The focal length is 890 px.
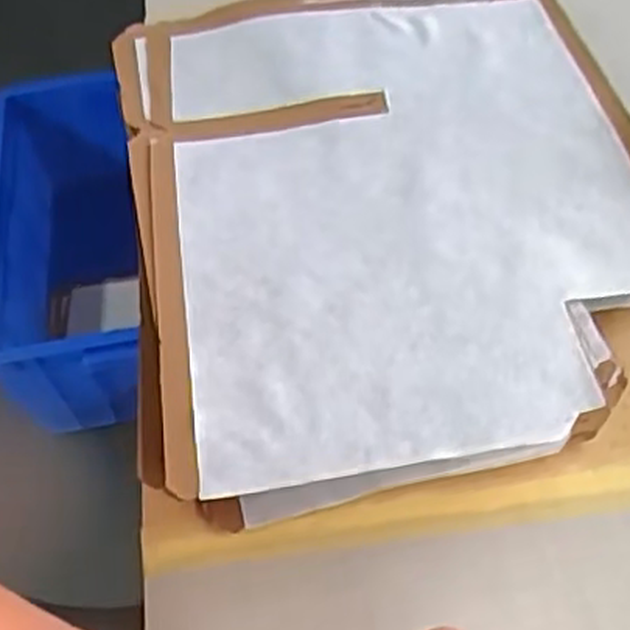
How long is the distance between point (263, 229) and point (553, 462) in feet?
0.439

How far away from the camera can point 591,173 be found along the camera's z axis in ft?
1.105

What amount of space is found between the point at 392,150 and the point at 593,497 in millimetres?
152

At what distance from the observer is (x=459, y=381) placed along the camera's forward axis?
0.288 meters

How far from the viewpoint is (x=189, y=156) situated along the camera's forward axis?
0.370 metres

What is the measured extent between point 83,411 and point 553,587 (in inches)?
37.13

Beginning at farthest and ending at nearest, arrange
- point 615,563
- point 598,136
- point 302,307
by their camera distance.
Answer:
point 598,136
point 302,307
point 615,563

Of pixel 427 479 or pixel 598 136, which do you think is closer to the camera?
pixel 427 479

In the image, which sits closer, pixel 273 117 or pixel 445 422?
pixel 445 422

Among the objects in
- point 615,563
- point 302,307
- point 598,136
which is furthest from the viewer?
point 598,136

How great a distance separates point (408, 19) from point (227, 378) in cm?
20.7

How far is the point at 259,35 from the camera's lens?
40.9 centimetres

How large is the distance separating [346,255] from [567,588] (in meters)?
0.134

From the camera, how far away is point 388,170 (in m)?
0.343

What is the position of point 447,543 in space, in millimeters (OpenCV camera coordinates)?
(43, 74, 285)

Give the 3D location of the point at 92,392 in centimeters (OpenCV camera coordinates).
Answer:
(-27.1, 9.5, 109.3)

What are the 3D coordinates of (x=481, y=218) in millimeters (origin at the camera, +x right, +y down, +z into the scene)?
(61, -35, 322)

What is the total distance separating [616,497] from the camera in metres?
0.294

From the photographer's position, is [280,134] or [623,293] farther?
[280,134]

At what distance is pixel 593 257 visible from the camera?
0.316 meters

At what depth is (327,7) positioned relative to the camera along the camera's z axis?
420 mm

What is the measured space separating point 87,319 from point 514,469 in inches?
40.15

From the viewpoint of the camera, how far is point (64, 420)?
3.859 feet
